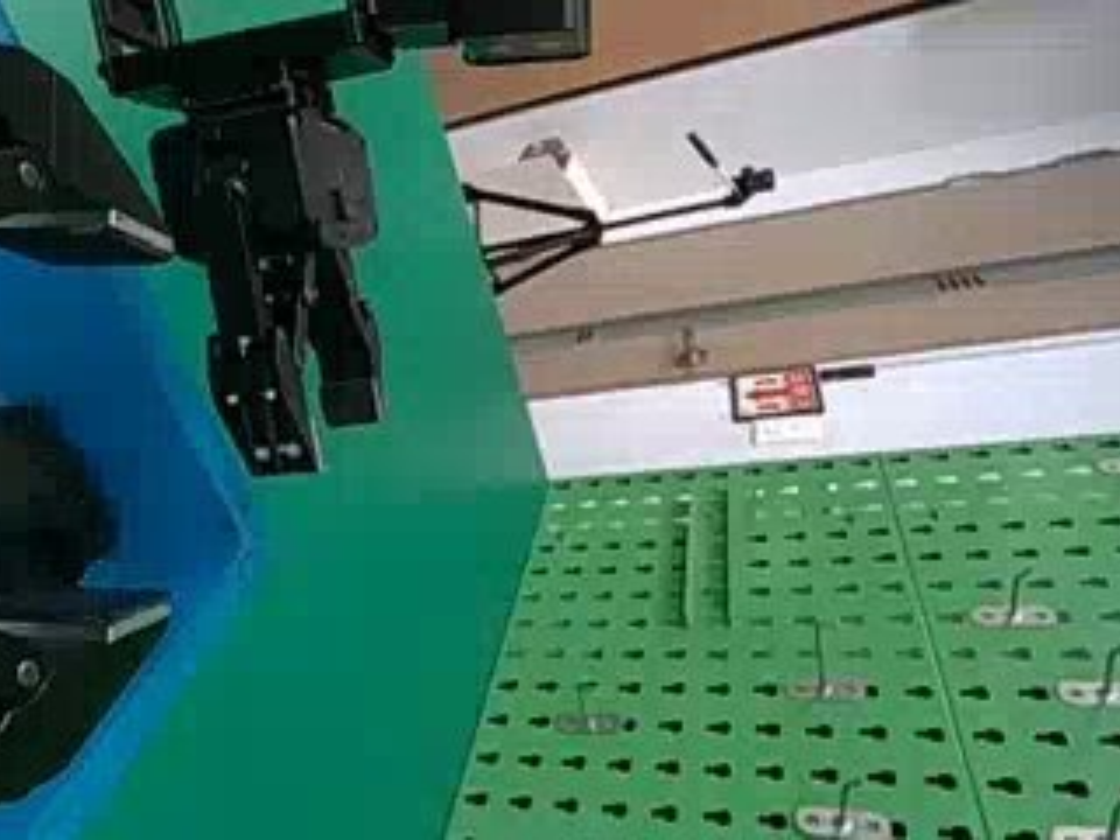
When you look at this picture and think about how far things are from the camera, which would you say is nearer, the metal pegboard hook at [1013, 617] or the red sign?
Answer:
The metal pegboard hook.
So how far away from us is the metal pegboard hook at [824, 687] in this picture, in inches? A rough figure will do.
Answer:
~32 in.
